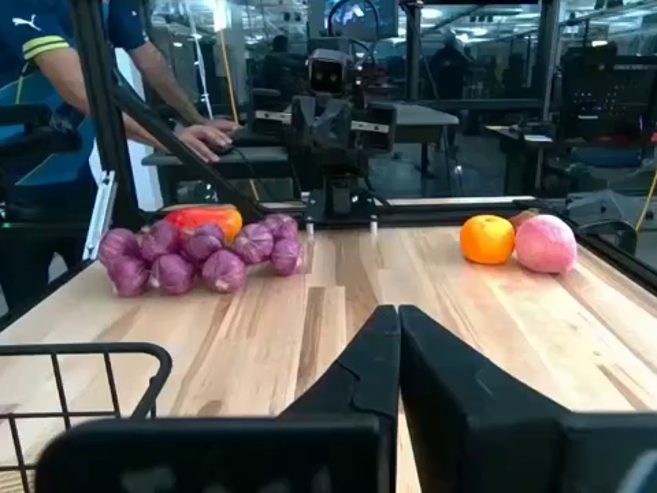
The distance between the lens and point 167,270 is 0.528 m.
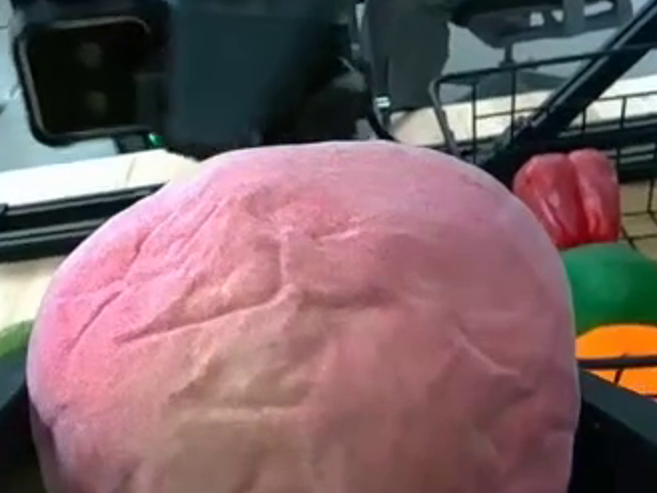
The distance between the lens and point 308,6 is 0.184 m.
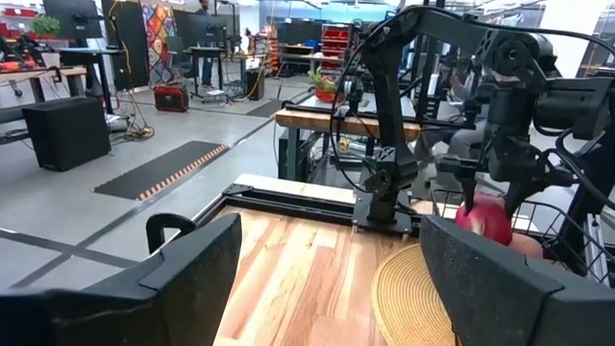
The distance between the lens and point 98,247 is 1.887 m.
